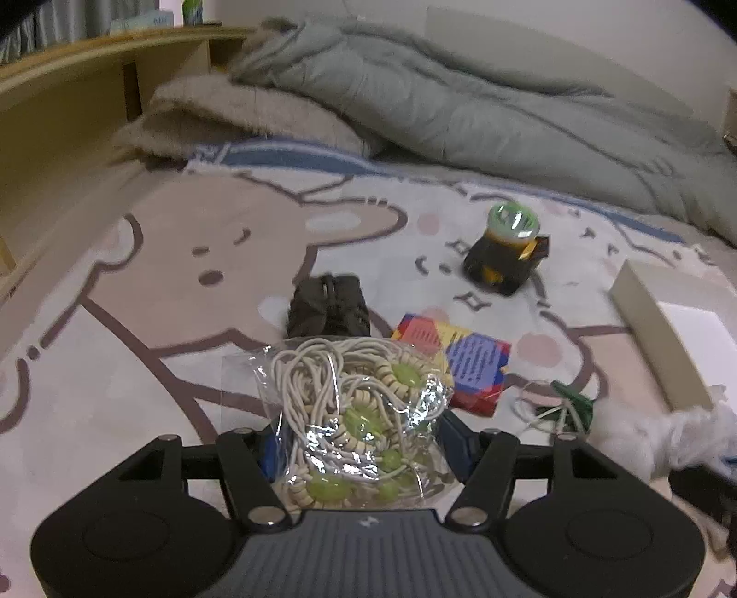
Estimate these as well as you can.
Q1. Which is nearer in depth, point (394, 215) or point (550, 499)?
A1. Point (550, 499).

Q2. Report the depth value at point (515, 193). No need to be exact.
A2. Somewhere near 45 cm.

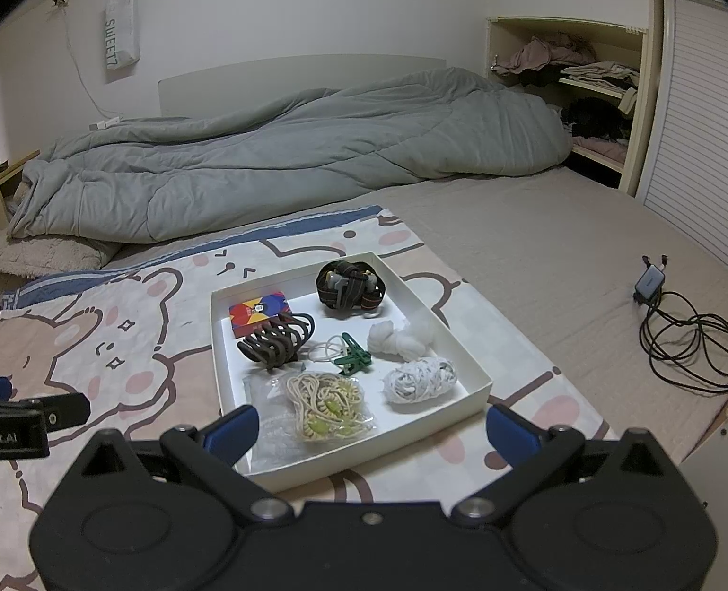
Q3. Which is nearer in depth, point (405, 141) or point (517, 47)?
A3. Point (405, 141).

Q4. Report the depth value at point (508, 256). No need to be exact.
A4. Somewhere near 66 cm.

